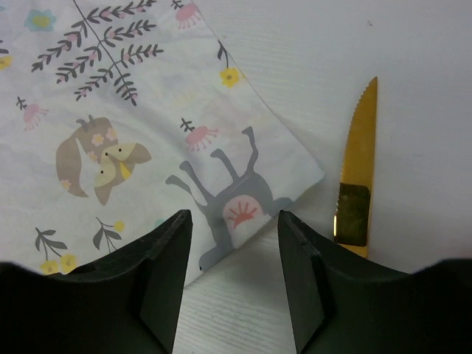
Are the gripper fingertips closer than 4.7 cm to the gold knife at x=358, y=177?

no

